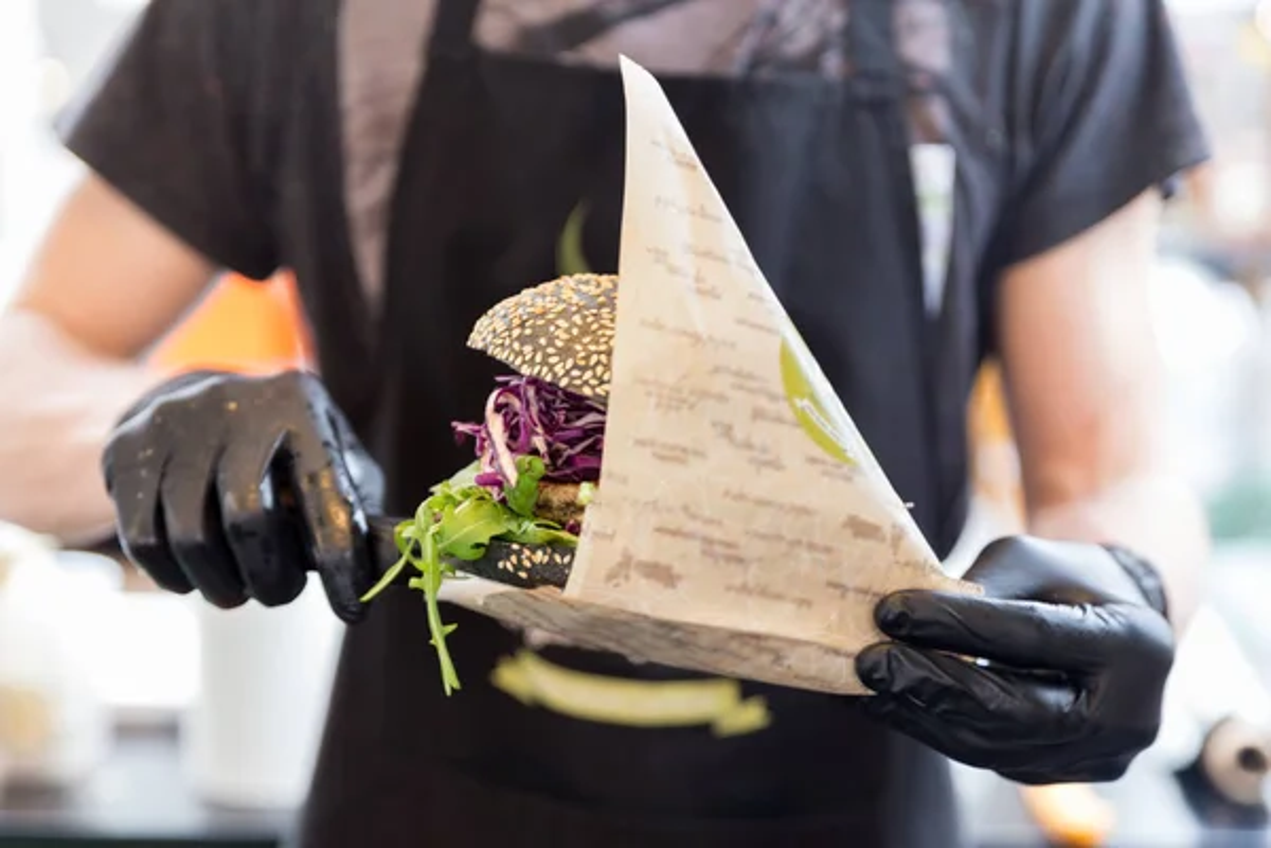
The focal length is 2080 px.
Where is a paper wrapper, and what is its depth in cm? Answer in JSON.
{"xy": [719, 463], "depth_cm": 62.8}
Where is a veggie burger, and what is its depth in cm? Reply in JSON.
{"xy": [520, 452], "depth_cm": 72.1}
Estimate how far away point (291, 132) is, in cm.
87.3
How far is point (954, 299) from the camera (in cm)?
86.8
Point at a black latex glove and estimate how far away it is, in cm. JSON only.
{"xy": [1030, 662], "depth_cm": 70.2}
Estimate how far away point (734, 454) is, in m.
0.629
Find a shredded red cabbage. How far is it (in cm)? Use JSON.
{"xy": [536, 433], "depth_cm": 71.8}
